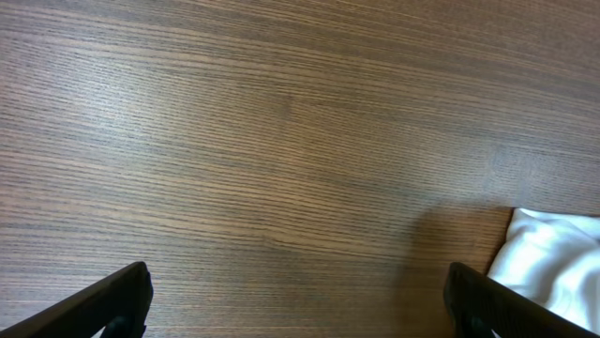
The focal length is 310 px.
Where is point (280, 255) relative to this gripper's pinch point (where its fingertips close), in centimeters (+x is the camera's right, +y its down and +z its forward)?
(-1.3, 2.5, 11.2)

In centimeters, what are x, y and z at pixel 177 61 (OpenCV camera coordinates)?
(-7.5, -6.6, 18.3)

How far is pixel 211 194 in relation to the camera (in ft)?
0.638

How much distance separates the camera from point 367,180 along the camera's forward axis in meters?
0.214

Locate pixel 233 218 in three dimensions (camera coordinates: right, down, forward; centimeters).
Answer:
(-4.4, 3.1, 19.9)

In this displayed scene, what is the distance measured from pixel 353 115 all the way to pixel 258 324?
0.158m

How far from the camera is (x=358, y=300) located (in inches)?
8.73

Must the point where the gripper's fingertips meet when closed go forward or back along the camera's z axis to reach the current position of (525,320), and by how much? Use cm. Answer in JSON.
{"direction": "back", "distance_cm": 3.2}

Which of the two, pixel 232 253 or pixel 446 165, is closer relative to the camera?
pixel 232 253

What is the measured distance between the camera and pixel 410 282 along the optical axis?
0.228 meters

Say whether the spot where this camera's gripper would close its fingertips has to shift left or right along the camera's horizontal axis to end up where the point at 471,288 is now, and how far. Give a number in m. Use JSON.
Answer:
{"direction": "right", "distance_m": 0.047}

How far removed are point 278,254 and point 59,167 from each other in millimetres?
143

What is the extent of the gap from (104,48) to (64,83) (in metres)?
0.030

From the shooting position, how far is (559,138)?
0.793 ft

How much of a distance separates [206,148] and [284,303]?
118 mm

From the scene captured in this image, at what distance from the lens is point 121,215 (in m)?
0.186

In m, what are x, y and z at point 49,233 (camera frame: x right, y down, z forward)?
(-0.150, 0.038, 0.179)

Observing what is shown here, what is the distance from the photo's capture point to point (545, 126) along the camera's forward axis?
23.8 cm

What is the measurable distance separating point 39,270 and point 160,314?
0.075 metres

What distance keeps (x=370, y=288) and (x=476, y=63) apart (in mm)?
182

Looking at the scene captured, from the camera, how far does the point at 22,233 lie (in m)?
0.176

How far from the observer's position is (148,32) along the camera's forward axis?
17.9 centimetres

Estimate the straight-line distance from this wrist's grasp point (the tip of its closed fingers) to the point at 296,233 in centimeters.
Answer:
11.3

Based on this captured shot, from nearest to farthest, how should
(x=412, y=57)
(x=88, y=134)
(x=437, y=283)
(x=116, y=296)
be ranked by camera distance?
(x=116, y=296) → (x=88, y=134) → (x=412, y=57) → (x=437, y=283)

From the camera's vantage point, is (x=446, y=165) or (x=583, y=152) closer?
(x=446, y=165)

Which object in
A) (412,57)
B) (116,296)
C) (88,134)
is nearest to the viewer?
(116,296)

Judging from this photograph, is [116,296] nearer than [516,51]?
Yes
